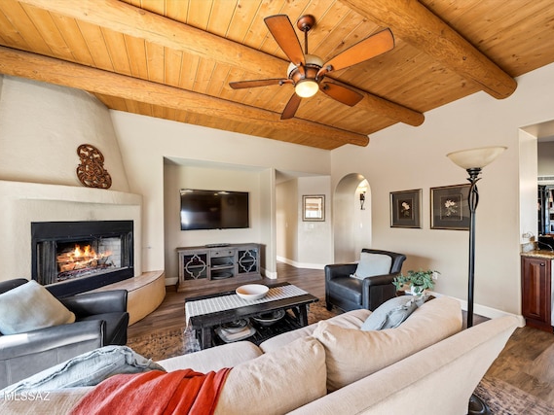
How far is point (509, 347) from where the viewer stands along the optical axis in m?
2.20

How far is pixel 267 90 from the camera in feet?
9.41

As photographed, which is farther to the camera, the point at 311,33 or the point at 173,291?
the point at 173,291

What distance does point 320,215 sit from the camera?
5438 mm

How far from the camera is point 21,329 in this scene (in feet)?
4.84

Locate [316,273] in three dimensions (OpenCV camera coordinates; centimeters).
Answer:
(88, 144, 500)

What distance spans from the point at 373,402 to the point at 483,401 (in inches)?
63.3

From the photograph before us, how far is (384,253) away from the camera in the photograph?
310 centimetres

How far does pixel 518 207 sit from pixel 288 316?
2906 mm

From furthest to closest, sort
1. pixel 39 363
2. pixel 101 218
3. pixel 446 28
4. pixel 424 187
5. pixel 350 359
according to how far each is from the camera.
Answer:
pixel 424 187
pixel 101 218
pixel 446 28
pixel 39 363
pixel 350 359

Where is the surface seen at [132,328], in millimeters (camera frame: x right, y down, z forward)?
(-1648, 1384, 2631)

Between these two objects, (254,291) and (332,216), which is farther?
(332,216)

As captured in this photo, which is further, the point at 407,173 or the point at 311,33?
the point at 407,173

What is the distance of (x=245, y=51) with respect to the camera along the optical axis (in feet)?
6.93

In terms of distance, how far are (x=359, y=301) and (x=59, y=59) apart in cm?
401

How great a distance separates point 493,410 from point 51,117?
4.73m

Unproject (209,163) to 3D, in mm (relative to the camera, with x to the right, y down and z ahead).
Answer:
(-1234, -808, 4237)

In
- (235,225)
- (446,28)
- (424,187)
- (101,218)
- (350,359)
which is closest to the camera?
(350,359)

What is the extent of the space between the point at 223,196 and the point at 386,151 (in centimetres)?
320

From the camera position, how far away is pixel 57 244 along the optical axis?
2634 mm

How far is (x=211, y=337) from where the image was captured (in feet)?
6.54

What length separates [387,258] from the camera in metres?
2.95

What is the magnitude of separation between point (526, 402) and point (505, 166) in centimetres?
239
